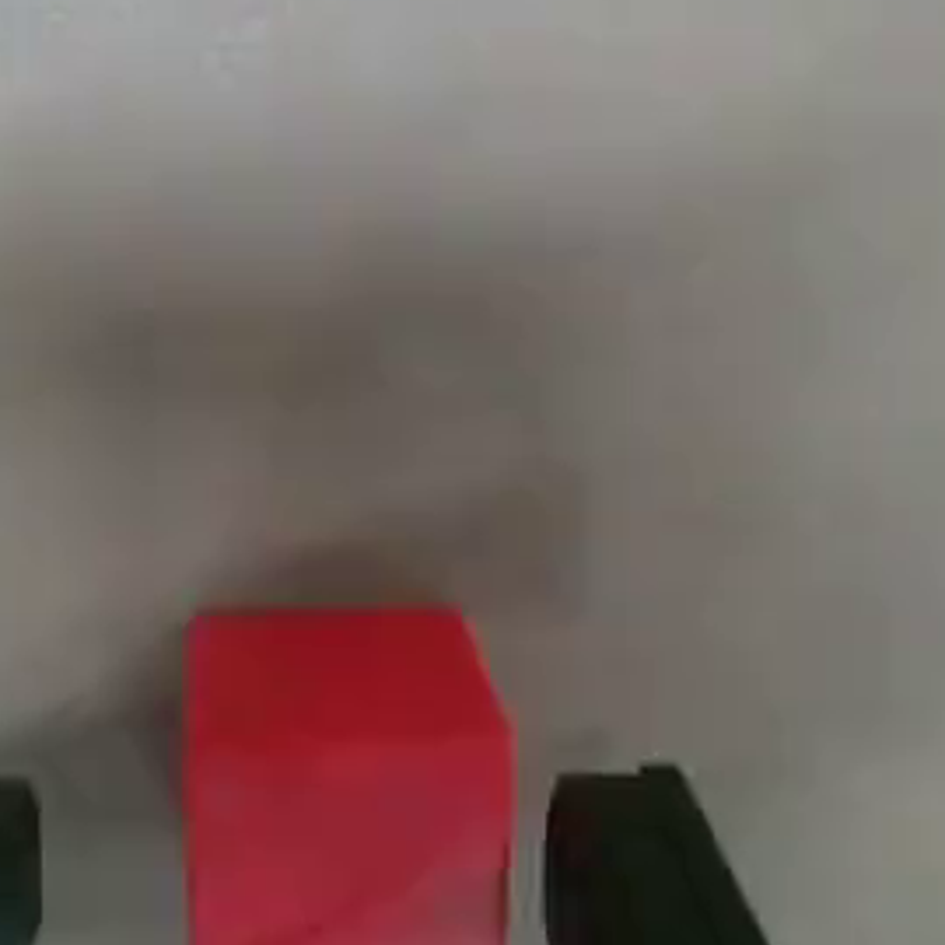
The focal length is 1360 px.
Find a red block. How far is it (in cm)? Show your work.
Pixel: (344, 729)
Endpoints: (190, 820), (509, 820)
Size in pixels = 509 - 190 = 319 px
Real size: about 3.2 cm
Depth = focal length * real size / size in pixels = 1360 * 3.2 / 319 = 13.6 cm
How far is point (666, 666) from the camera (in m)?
0.18
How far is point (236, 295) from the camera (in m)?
0.16
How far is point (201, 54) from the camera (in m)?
0.15
